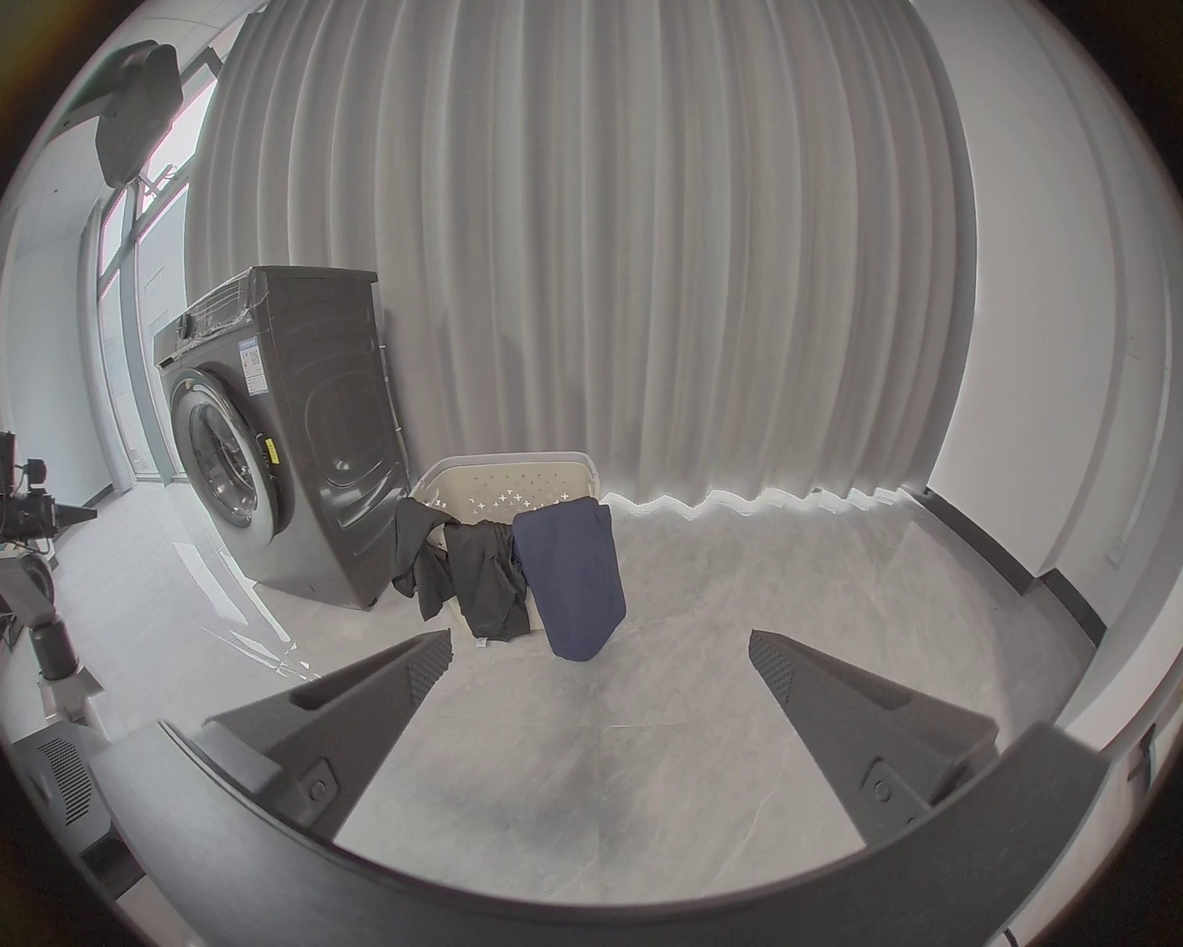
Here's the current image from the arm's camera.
[INFO] the basket depth from viewpoint: 0.789 metres
[INFO] the blue garment depth from viewpoint: 0.548 metres
[INFO] line length the blue garment at (564, 544) to the basket at (474, 488): 0.358 metres
[INFO] the blue garment - width: 0.161 metres
